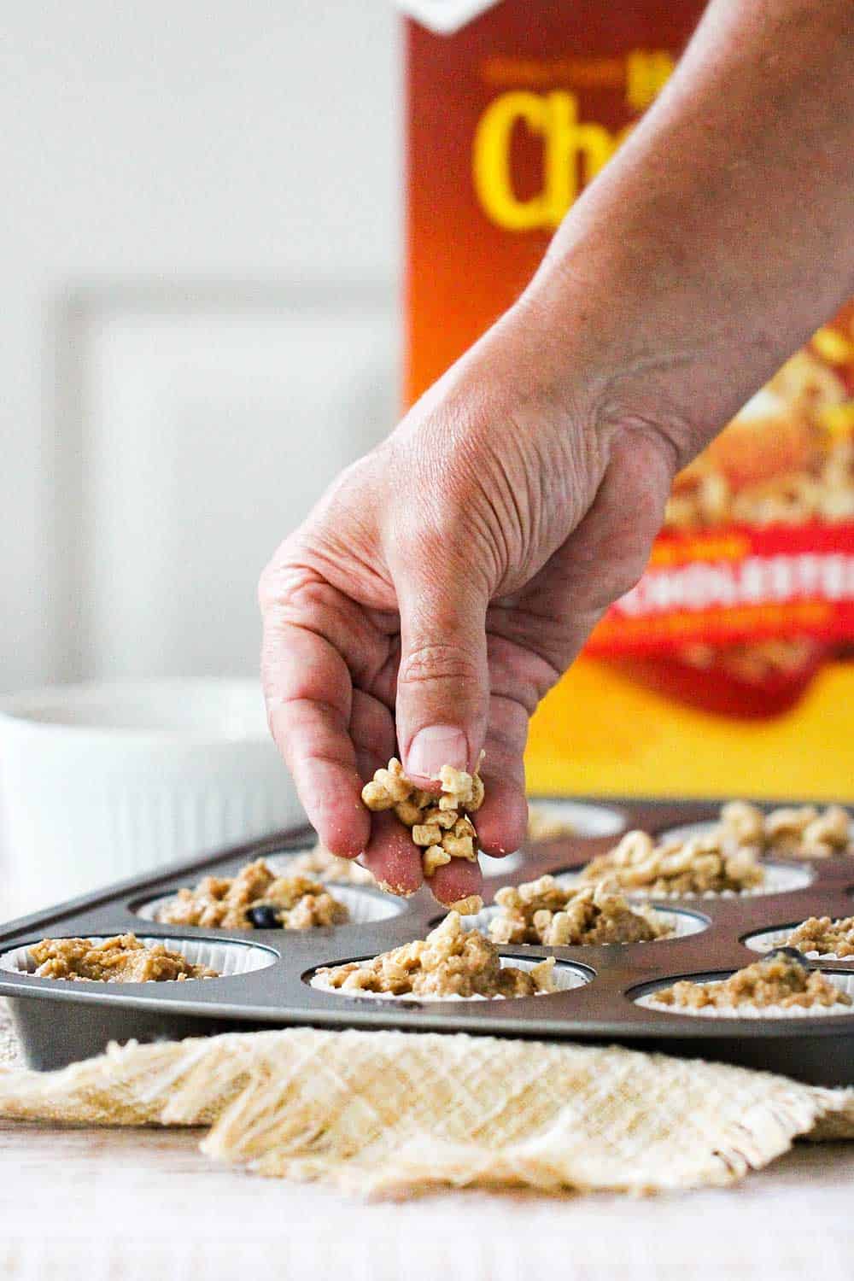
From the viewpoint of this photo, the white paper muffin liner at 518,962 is 61.3 cm away.
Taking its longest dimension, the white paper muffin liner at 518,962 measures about 7.0 cm.
